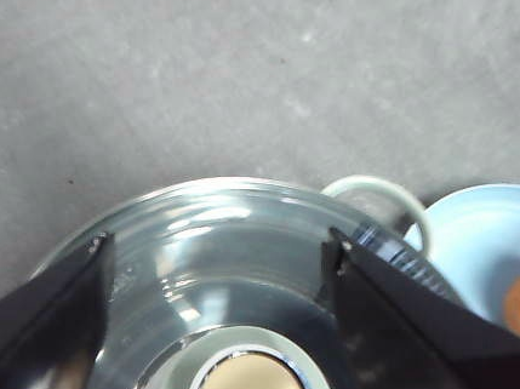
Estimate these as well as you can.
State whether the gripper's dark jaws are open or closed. Open
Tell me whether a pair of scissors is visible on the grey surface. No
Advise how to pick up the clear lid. Grip it by its central knob
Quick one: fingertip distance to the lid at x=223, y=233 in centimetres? 17
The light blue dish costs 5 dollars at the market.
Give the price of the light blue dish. 5 dollars
